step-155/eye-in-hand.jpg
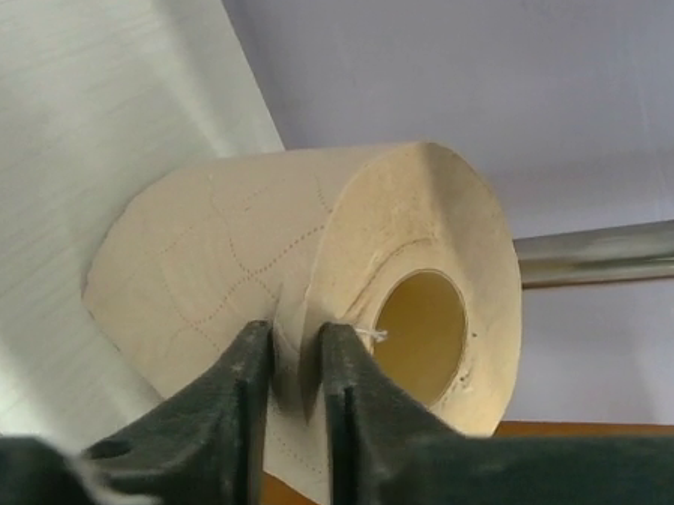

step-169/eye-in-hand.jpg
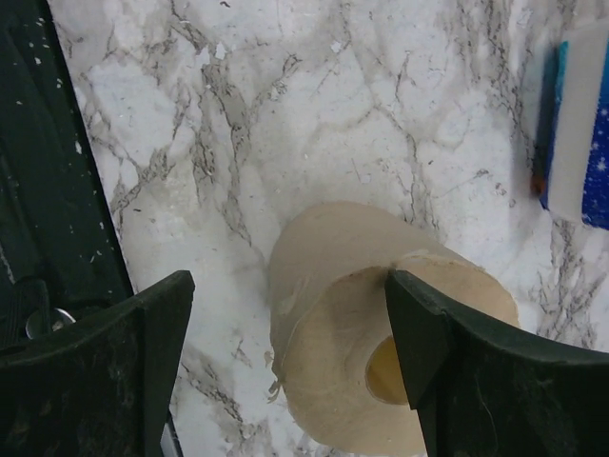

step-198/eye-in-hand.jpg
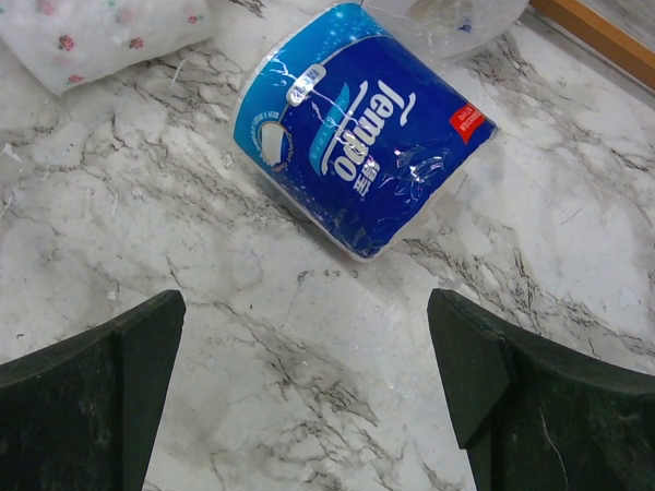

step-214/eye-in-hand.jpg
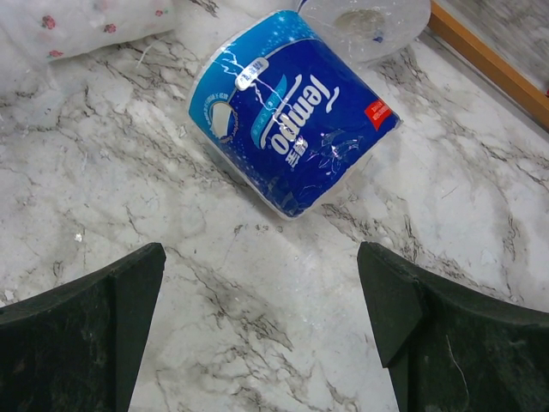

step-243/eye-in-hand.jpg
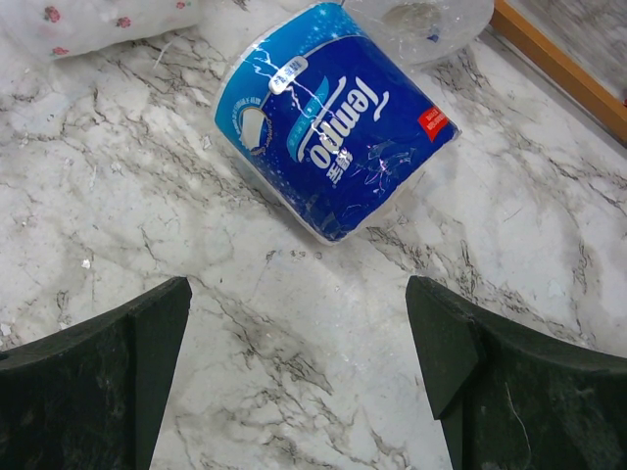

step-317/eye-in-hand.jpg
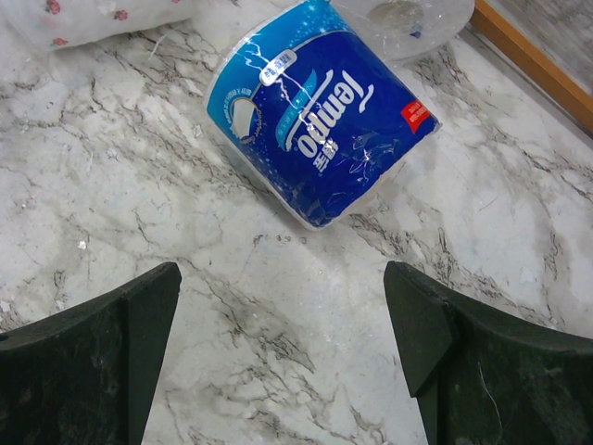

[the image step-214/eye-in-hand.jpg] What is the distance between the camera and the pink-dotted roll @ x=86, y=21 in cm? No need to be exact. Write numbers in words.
Twenty-four centimetres.
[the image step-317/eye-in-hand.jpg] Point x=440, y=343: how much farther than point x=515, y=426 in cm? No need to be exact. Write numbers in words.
Three centimetres.
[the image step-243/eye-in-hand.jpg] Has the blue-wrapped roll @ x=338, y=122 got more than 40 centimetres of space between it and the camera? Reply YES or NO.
NO.
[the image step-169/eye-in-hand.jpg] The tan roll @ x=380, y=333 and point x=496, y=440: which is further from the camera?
The tan roll @ x=380, y=333.
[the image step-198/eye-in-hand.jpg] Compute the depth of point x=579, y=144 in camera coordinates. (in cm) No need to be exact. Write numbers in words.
Thirty-two centimetres.
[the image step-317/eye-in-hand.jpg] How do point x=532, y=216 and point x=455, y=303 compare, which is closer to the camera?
Point x=455, y=303.
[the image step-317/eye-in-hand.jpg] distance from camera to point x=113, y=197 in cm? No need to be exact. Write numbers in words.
Twenty-eight centimetres.
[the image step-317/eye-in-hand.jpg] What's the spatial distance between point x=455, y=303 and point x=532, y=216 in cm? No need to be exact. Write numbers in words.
Twenty-seven centimetres.
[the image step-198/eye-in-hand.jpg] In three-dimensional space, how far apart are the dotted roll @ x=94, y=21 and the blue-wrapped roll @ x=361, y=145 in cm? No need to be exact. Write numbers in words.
Eighteen centimetres.
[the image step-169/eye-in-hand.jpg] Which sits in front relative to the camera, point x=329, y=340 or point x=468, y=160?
Point x=329, y=340.
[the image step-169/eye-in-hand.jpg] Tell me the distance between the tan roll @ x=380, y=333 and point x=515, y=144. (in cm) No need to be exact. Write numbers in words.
Nineteen centimetres.
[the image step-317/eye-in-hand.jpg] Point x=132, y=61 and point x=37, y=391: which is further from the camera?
Point x=132, y=61.
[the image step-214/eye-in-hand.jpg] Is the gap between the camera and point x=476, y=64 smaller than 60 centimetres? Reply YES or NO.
YES.
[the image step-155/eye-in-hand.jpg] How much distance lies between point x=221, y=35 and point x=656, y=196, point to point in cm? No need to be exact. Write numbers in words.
Twenty-two centimetres.
